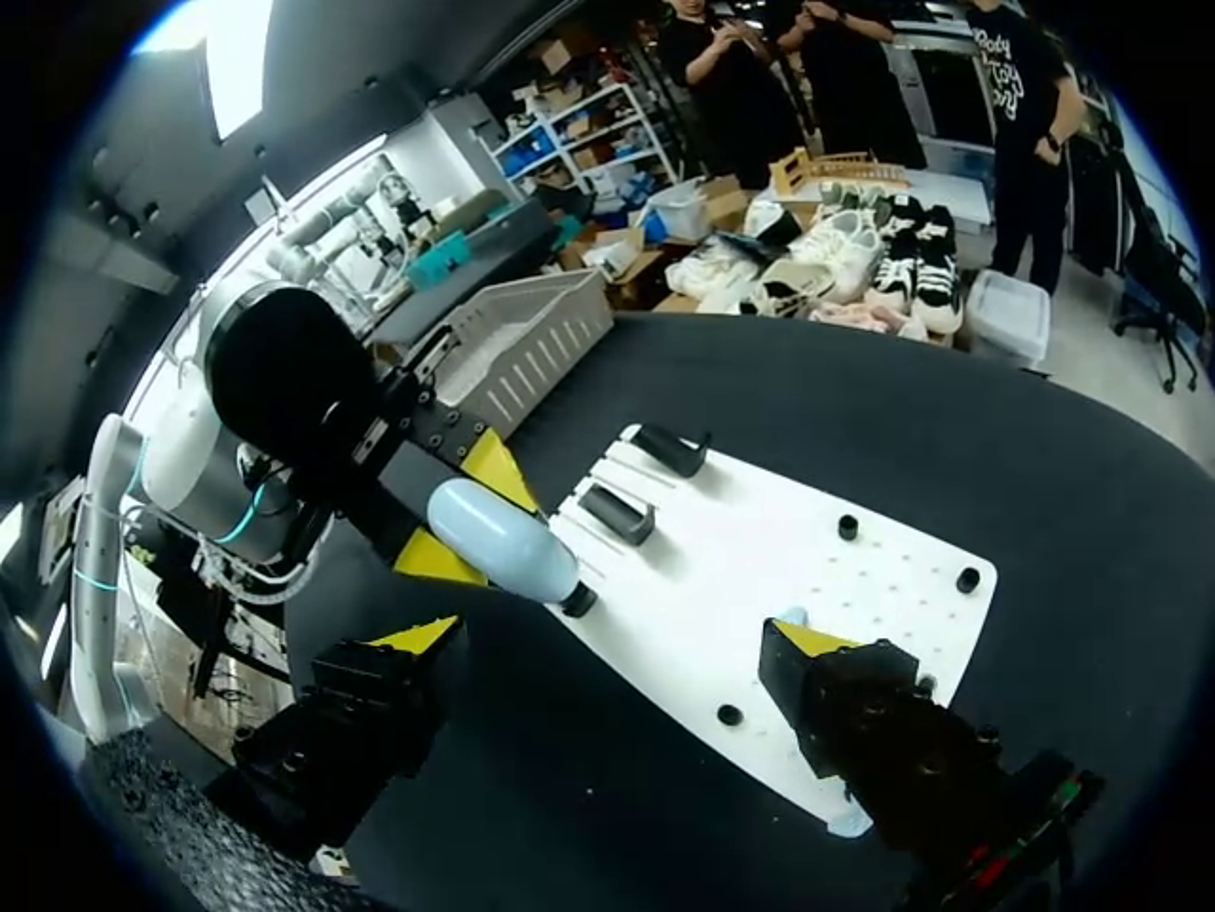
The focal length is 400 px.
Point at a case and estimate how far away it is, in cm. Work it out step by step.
Position in the image: (505, 542)
Edge pixels: (485, 574), (523, 510)
Apparent size = √((523 − 485)² + (574 − 510)²) = 74 px
Real size ≈ 2.3 cm
Distance from the camera = focal length × real size / apparent size = 400 × 2.3 / 74 = 12.4 cm
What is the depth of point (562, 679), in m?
0.236
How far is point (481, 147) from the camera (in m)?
3.324
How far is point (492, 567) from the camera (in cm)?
11.6
